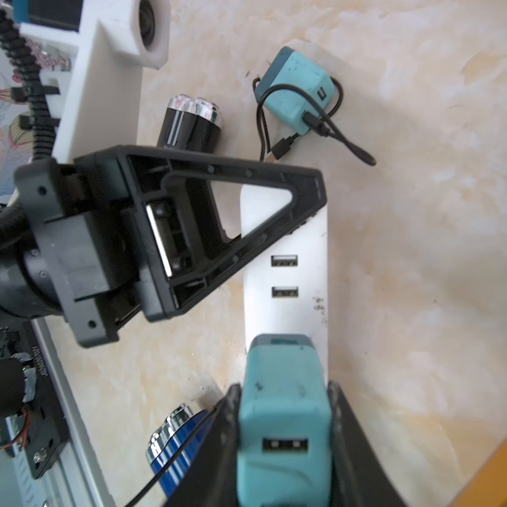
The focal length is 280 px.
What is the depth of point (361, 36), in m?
0.213
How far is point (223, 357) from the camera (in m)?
0.234
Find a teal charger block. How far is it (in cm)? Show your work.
Position in the image: (286, 416)
Opposite edges: (238, 420), (331, 420)
Span in pixels = 331 - 238 = 93 px
Physical span ≈ 2.4 cm
Depth = focal length · physical span / span in pixels = 280 · 2.4 / 93 = 7.2 cm
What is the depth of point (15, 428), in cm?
34.9
